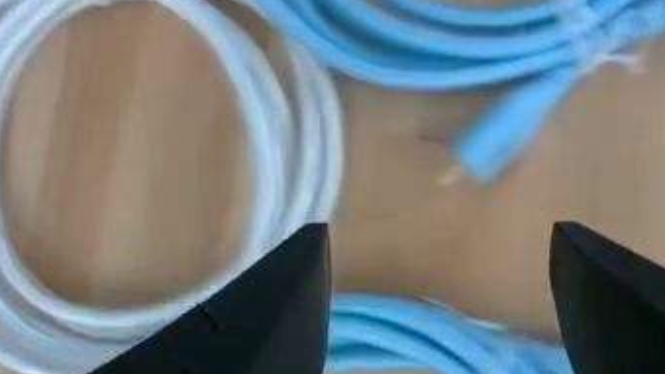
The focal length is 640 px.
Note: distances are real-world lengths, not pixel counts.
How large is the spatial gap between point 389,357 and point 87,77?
140 mm

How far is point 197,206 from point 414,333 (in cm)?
8.3

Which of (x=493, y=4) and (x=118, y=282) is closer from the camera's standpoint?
(x=493, y=4)

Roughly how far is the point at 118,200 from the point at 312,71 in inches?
3.19

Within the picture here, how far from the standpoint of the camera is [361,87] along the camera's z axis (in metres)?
0.20

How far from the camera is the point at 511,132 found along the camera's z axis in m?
0.17

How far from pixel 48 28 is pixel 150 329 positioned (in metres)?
0.11

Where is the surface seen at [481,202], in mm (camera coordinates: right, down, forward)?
(45, 5, 190)

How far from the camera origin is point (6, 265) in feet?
0.75

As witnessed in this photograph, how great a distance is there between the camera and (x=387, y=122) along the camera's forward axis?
0.20m

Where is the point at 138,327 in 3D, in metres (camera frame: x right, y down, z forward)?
(-0.060, 0.044, 0.211)

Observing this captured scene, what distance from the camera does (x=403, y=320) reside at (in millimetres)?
180

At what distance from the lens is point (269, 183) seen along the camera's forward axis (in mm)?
198

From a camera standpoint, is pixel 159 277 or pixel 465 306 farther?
pixel 159 277

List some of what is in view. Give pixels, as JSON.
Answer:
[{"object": "white cable", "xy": [114, 173]}]

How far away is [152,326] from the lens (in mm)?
210

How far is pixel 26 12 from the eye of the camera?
221 millimetres

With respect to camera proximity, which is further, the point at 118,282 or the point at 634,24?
the point at 118,282
